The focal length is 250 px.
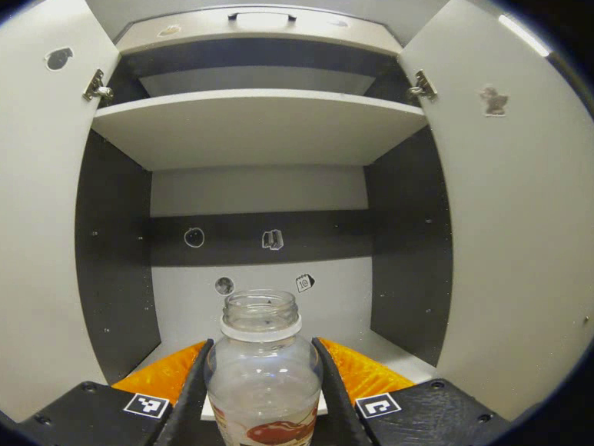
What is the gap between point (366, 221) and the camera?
1.709 feet

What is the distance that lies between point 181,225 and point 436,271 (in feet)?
1.459

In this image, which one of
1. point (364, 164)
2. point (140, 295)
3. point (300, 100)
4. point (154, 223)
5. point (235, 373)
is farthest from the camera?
point (364, 164)

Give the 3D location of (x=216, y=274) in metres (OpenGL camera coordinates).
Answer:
(-0.153, -0.110, -0.448)

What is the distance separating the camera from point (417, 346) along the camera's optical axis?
326mm

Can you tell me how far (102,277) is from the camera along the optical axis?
9.58 inches

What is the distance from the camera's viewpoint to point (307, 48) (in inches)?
11.71

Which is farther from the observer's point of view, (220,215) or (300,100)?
(220,215)

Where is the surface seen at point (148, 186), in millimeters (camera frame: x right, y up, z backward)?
(-289, 86, -424)

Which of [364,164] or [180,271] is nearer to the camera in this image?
[180,271]

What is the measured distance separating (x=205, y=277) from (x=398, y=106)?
18.19 inches

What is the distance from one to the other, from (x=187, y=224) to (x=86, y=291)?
26.0 cm

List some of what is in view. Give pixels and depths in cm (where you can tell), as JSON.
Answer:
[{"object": "cabinet", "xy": [257, 125], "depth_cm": 31.5}, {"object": "bottle", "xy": [263, 383]}]

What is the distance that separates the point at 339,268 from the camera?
0.501 m

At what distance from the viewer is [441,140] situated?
271 mm

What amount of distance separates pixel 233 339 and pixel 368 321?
0.484 m

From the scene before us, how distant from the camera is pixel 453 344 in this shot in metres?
0.240

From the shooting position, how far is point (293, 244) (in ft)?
1.588
